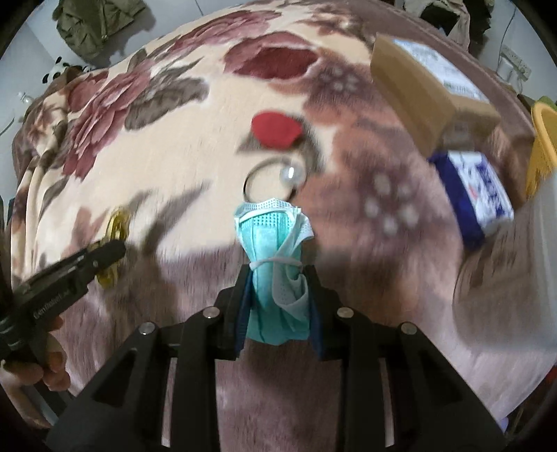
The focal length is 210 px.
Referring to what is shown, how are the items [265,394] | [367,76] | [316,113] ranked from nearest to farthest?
[265,394]
[316,113]
[367,76]

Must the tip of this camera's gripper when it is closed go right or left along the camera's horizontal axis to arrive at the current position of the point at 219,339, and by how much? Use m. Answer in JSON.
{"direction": "left", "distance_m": 0.022}

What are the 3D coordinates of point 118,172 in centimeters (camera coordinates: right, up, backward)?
(-27.7, 8.6, -29.7)

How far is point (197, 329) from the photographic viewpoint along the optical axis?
6.7cm

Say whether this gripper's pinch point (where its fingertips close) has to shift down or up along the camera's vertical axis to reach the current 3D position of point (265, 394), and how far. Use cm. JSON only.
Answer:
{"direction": "down", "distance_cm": 10.1}

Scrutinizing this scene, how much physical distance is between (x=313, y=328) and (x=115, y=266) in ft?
0.586

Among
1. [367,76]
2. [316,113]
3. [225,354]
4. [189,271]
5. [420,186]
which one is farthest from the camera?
[367,76]

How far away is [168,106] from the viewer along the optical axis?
0.305 meters

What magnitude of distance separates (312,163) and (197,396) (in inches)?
7.59

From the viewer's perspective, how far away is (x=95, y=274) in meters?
0.119

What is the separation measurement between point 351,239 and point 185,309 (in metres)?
0.165

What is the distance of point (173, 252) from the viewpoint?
198 mm

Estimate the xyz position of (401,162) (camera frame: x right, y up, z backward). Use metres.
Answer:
(0.118, 0.055, -0.170)

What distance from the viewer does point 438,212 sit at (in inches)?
5.84

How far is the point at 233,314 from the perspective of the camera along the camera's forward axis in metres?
0.078

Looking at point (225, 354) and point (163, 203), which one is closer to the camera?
point (225, 354)

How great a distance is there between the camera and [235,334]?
0.070 metres

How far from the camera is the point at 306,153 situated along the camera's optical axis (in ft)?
0.658

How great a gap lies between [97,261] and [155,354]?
11.9 cm

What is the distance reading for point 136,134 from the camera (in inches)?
12.76

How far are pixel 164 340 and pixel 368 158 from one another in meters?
0.199

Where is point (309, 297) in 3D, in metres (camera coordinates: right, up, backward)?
(0.016, -0.036, -0.096)

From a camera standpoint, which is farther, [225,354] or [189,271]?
[189,271]

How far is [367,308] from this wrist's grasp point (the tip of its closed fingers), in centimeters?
7.5

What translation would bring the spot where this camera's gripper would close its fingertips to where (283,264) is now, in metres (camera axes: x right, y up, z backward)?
(0.003, 0.014, 0.018)

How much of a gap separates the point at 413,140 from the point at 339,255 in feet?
0.515

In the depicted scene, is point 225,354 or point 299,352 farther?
point 299,352
